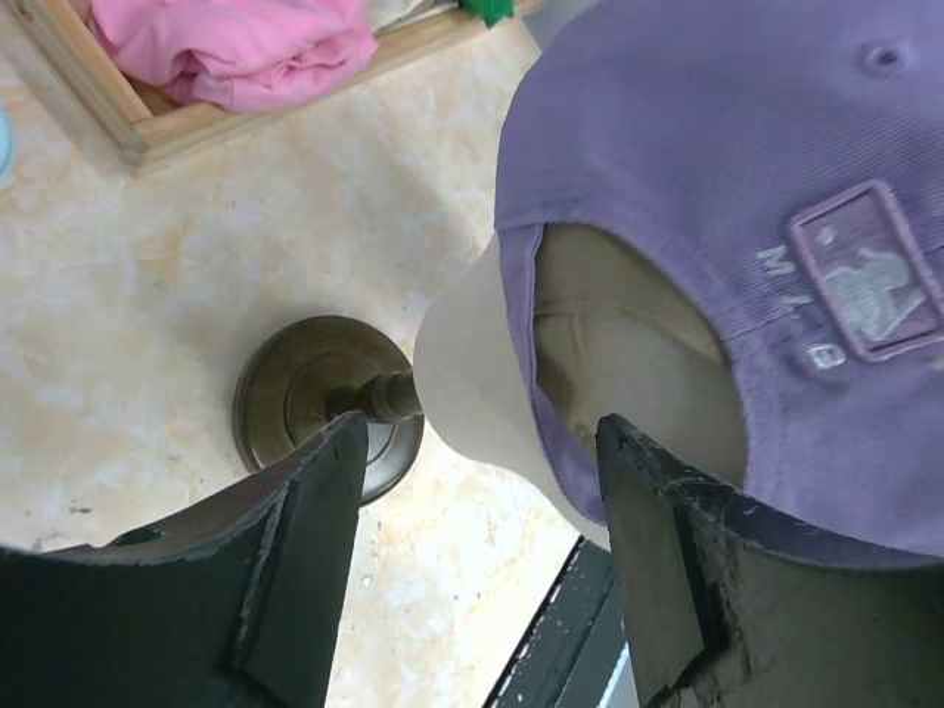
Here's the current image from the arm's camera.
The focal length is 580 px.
[request] How far is the fingertip position from the wooden box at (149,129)?
[A] 349 millimetres [B] 211 millimetres [C] 128 millimetres [D] 77 millimetres
[reply] A
[request] What's the approach distance from the fingertips to the pink cloth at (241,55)?
[A] 107 millimetres [B] 318 millimetres [C] 184 millimetres
[reply] B
[request] Determine how far the end effector tips are from the purple hat.
[A] 66 millimetres [B] 47 millimetres [C] 92 millimetres
[reply] C
[request] The pink cloth sideways from the fingers: how far?
[A] 165 millimetres to the right [B] 165 millimetres to the left
[reply] B
